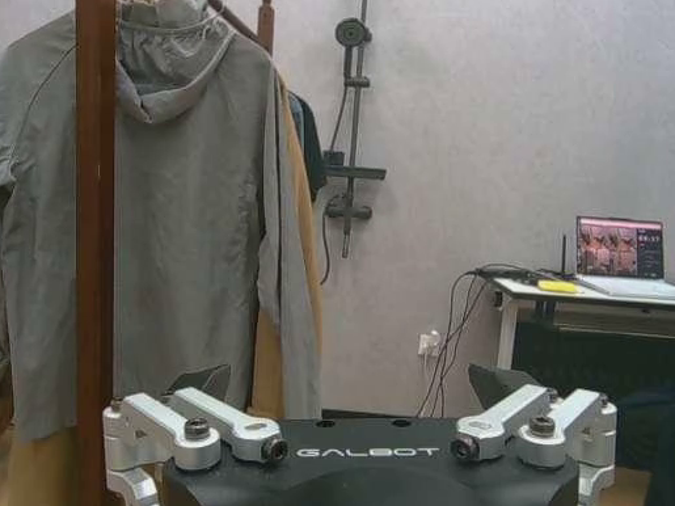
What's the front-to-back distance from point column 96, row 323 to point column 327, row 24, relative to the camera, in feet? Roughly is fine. The difference in camera distance, point column 327, row 24 minus point column 96, row 323, is 5 feet.
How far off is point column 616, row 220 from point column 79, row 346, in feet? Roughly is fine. As the crow flies, point column 79, row 346 to point column 616, row 220 is 6 feet.
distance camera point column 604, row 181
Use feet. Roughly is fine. From the lens, point column 604, row 181 is about 7 feet away.
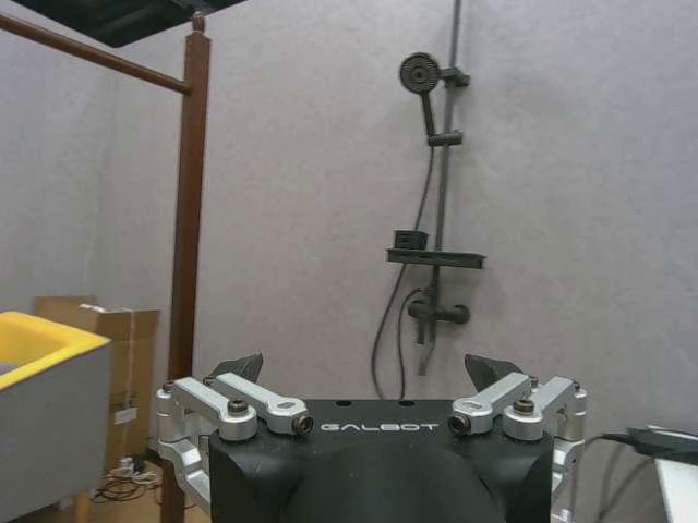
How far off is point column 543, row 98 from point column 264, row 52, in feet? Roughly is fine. As the crow flies, point column 264, row 52 to point column 543, row 98 is 4 feet.
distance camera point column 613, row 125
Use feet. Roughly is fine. From the lens, point column 613, row 125 is about 4 feet away.
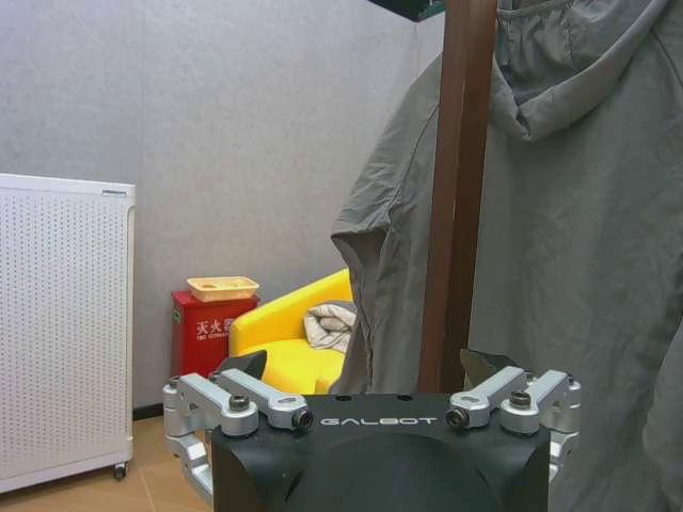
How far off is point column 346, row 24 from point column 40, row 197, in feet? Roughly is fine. As the crow flies, point column 40, row 197 to point column 346, row 24 is 5 feet.
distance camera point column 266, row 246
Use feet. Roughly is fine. From the lens, point column 266, row 246 is about 6 feet away.
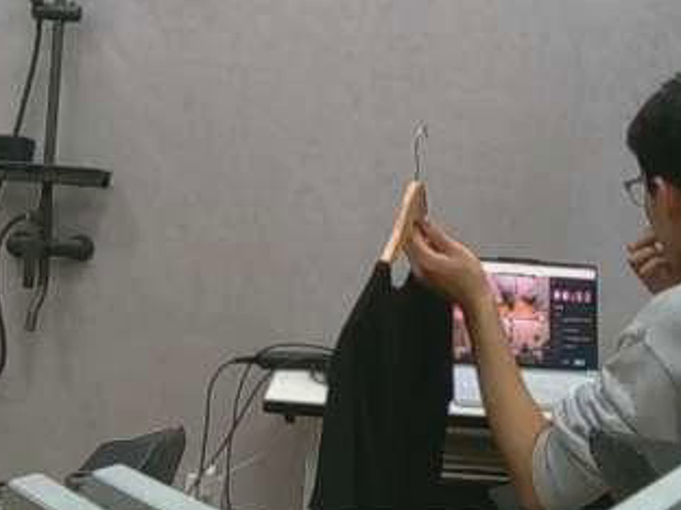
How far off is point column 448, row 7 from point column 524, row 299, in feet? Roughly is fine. As the crow flies, point column 524, row 299 to point column 448, row 7 is 2 feet.
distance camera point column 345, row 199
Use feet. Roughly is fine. From the lens, point column 345, row 199 is about 6 feet away.
